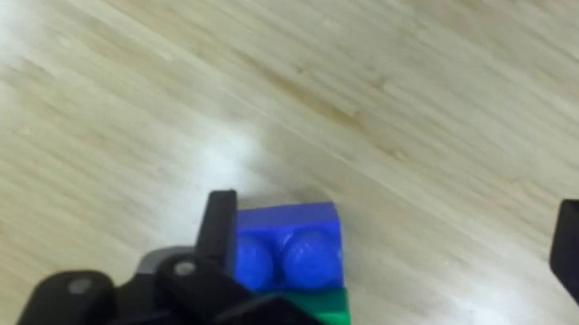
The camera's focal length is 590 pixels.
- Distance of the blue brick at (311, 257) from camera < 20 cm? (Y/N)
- N
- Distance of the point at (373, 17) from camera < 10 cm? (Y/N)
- N
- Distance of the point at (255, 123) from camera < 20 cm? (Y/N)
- N
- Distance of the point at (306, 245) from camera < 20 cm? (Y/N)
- N
